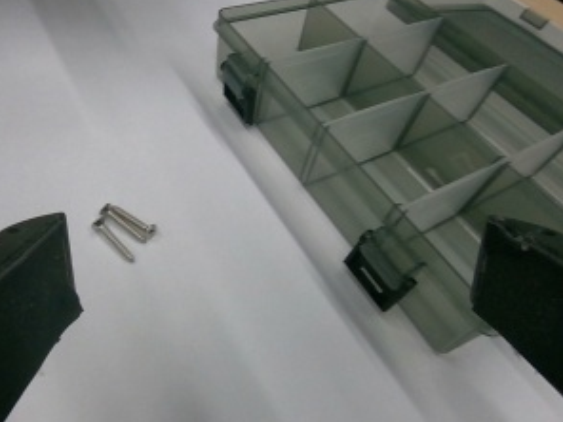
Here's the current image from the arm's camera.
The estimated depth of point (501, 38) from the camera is 33.2 centimetres.
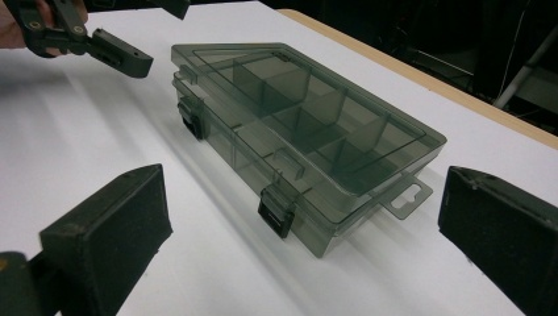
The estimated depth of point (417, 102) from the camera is 35.6 centimetres.
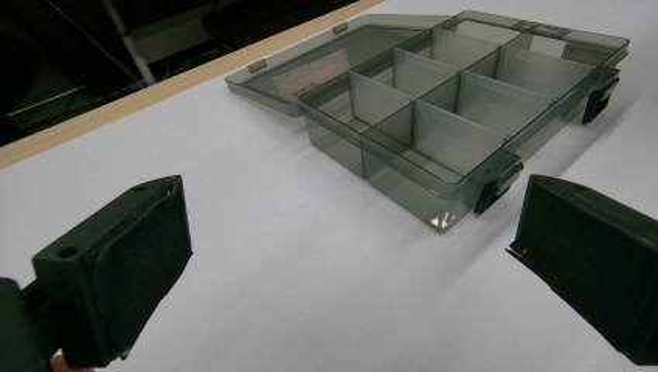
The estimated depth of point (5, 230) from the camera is 24.2 centimetres.
